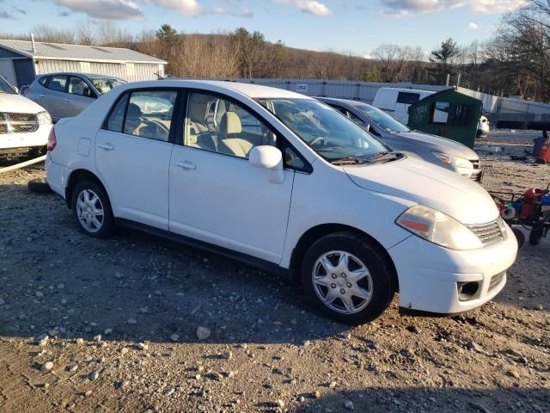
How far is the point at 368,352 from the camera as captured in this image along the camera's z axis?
3072mm

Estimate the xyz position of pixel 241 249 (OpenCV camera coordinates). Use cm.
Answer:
(-29, 36, 373)

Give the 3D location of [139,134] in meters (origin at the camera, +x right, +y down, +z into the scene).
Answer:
(-1.35, -0.72, 4.36)

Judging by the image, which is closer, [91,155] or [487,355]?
[487,355]

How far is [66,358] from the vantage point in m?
2.88

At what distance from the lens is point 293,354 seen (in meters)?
3.02

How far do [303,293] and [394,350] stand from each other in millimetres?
980

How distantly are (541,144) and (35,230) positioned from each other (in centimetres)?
1264

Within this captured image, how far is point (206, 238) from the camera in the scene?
12.9 feet

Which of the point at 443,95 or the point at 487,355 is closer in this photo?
the point at 487,355

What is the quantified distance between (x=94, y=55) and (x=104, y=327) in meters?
37.8

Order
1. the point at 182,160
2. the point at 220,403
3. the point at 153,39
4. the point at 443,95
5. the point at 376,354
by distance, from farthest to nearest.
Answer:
the point at 153,39, the point at 443,95, the point at 182,160, the point at 376,354, the point at 220,403

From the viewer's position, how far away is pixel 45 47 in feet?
115

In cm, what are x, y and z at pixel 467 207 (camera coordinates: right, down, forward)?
(143, 1, 323)

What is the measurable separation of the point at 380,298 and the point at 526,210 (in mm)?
3035

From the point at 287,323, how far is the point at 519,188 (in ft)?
24.0

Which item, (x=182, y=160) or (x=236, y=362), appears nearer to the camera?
(x=236, y=362)

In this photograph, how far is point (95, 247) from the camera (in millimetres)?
4660

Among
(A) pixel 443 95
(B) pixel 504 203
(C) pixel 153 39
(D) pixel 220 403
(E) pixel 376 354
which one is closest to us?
(D) pixel 220 403

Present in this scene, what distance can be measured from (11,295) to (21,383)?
125cm

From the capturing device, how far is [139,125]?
14.4 feet

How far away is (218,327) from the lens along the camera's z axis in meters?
3.30

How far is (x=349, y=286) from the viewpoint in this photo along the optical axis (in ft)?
10.6
